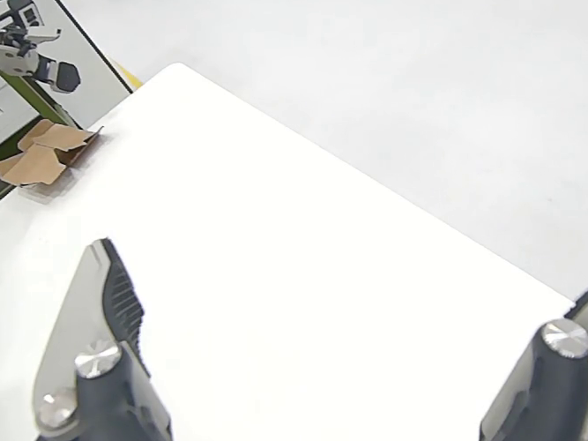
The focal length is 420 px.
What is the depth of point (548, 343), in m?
0.073
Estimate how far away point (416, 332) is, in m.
0.329
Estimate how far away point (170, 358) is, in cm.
39.6
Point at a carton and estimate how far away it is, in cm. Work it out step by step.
Position in the image: (51, 147)
Edges: (12, 184), (70, 127)
Size in pixels = sqrt((70 - 12)^2 + (184 - 127)^2) = 81 px
Real size: about 12.5 cm
Distance from the camera = focal length * real size / size in pixels = 420 * 12.5 / 81 = 64.8 cm
